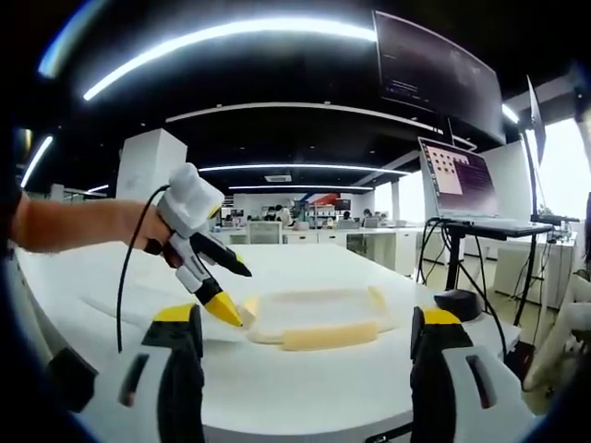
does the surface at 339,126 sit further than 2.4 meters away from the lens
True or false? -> True.
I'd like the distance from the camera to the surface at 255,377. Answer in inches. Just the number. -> 5.3
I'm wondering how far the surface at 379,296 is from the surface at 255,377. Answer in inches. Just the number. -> 8.3
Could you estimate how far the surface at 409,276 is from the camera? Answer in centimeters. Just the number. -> 266.6
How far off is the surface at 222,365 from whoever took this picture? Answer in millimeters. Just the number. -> 146
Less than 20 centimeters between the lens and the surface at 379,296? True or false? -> False.
